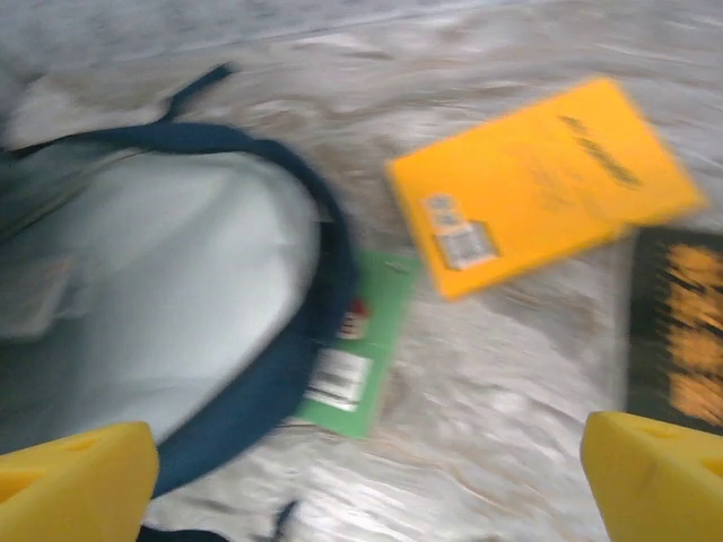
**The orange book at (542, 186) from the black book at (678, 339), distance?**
14.8 cm.

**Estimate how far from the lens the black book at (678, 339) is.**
29.4 cm.

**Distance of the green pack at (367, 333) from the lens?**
36.3 cm.

